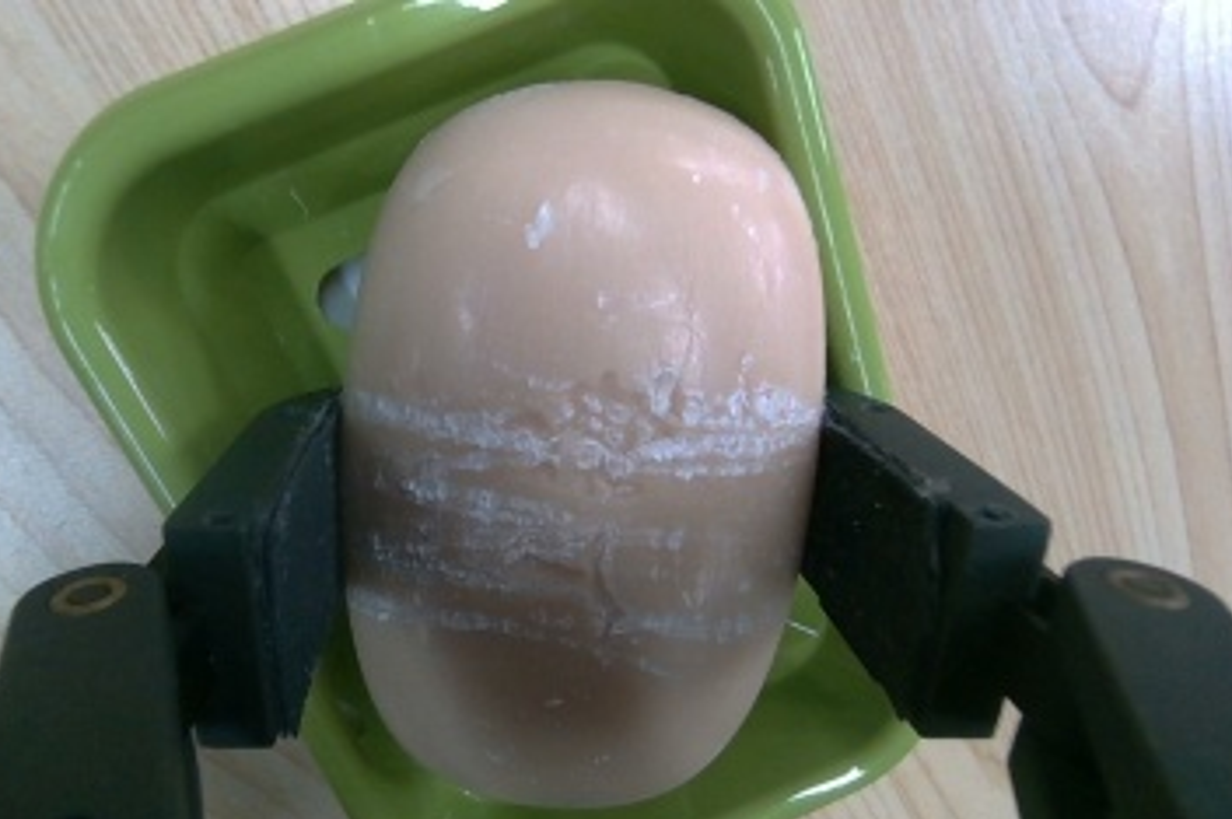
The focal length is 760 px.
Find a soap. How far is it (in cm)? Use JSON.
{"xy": [582, 435], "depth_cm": 7.2}
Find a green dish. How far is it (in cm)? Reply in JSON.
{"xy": [117, 229], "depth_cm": 8.4}
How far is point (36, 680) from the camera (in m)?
0.06
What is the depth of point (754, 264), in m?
0.07
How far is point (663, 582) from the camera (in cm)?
7.5
